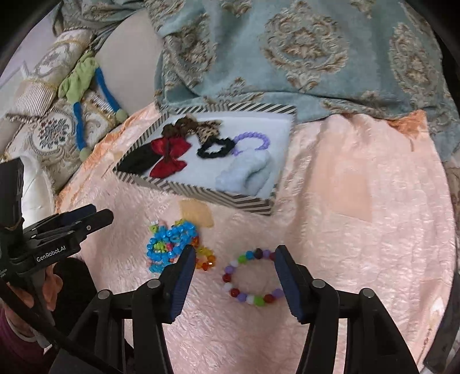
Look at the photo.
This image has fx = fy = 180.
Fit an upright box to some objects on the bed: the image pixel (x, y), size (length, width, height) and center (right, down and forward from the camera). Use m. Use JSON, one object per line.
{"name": "striped box", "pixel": [250, 204], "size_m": [0.296, 0.239, 0.032], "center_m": [-0.045, -0.081, 0.314]}

